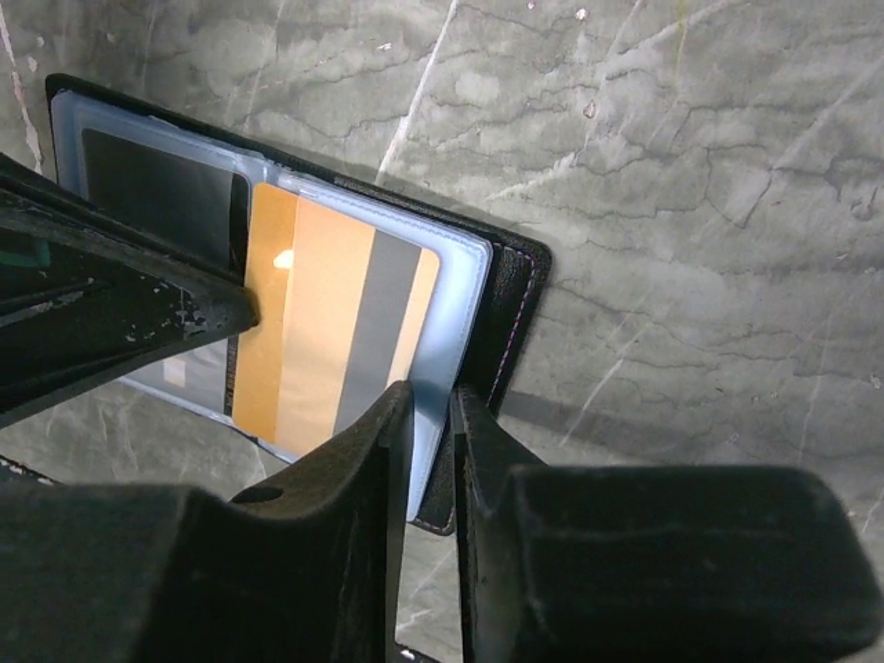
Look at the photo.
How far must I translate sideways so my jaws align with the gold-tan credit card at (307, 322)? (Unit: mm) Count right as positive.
-38
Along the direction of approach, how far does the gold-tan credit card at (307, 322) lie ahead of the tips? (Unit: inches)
0.7
